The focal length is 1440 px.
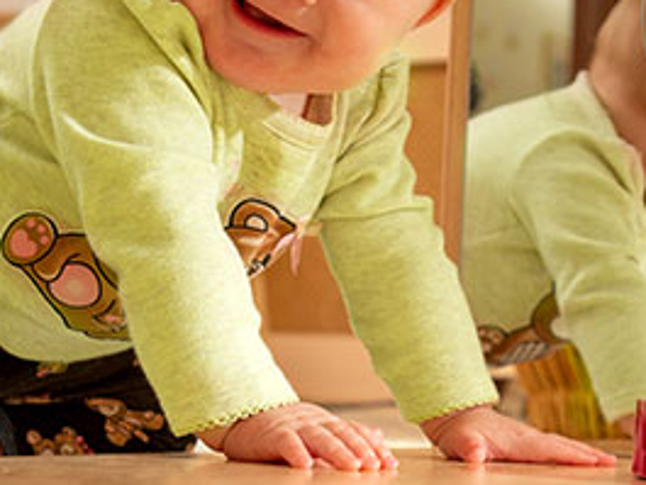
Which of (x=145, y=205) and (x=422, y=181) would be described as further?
(x=422, y=181)

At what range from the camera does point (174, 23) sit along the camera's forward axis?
692 mm

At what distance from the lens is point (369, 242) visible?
80 centimetres

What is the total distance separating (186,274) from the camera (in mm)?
623

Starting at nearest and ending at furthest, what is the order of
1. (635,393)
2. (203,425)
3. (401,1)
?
(203,425) < (401,1) < (635,393)

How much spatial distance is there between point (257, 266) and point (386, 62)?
14cm

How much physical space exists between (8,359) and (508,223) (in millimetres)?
327

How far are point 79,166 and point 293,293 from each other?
0.57 metres

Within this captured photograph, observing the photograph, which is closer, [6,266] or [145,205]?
[145,205]

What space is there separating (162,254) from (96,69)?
0.11m

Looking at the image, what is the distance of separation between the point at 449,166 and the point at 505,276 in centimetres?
9

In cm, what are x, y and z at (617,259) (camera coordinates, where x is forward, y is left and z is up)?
(89, -18, -1)

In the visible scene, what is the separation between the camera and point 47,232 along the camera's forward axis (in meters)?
0.78

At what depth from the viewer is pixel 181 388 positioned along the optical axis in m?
0.62

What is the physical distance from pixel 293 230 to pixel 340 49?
0.44 feet

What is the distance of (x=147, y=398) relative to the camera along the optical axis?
95 centimetres

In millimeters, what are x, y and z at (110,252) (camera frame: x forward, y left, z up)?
(644, 93, -4)

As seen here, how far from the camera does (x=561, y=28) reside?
0.94 meters

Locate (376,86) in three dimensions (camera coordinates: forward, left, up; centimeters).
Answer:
(83, -3, 9)

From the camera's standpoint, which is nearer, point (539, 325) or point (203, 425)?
point (203, 425)

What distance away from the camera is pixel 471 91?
3.20 feet

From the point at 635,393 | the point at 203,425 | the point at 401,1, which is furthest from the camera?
the point at 635,393

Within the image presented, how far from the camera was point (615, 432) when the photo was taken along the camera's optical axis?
0.91m
